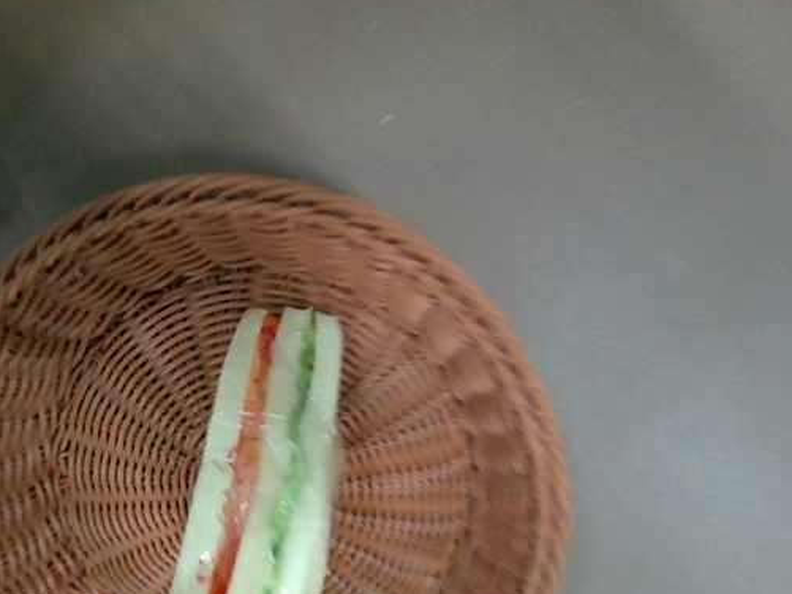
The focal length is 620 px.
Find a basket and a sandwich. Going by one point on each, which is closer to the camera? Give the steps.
Basket: at (503, 394), depth: about 25.7 cm
Sandwich: at (260, 488), depth: about 22.4 cm
Compare the depths: 22.4 < 25.7
Closer to the camera: sandwich
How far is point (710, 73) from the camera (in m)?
0.280
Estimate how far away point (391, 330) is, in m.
0.295
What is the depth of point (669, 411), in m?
0.306
